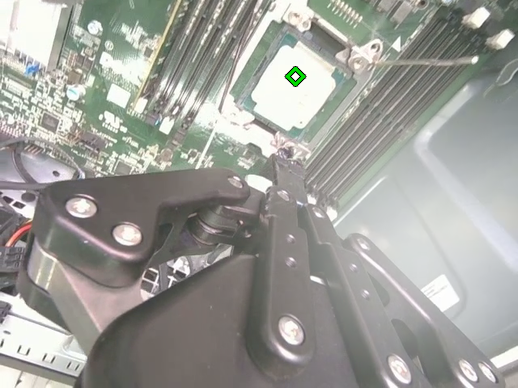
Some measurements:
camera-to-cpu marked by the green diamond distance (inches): 7.8
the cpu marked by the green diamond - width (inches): 1.7
